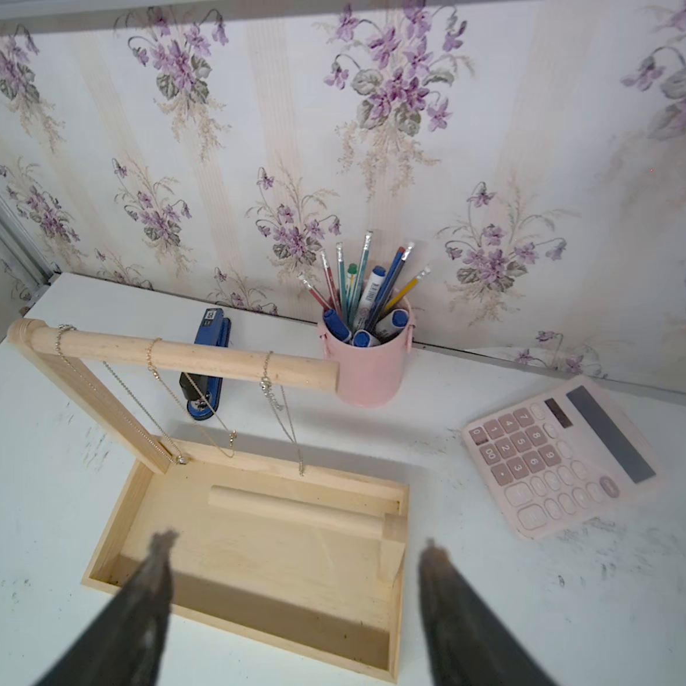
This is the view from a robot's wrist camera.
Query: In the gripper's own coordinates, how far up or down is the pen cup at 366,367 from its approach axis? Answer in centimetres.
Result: down 11.9
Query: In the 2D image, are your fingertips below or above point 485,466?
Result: below
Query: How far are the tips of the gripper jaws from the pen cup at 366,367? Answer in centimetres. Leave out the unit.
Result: 33.7
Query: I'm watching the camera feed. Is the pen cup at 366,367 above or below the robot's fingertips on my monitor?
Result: above
